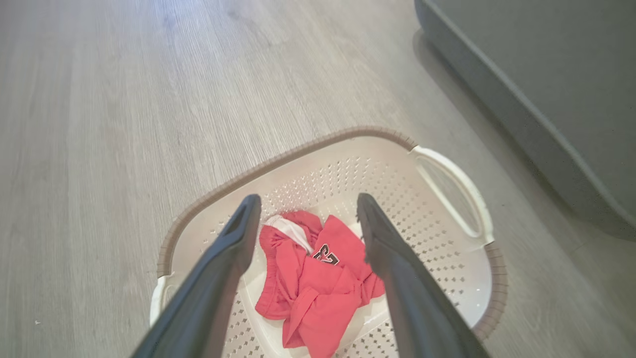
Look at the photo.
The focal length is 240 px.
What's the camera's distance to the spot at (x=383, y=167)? That's 30.8 cm.
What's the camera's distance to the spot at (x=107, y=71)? That's 55.1 cm.
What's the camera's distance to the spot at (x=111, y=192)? That's 42.8 cm.
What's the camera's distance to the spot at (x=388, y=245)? That's 7.8 cm.
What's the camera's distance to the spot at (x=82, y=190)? That's 43.2 cm.
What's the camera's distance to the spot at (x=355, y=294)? That's 28.7 cm.
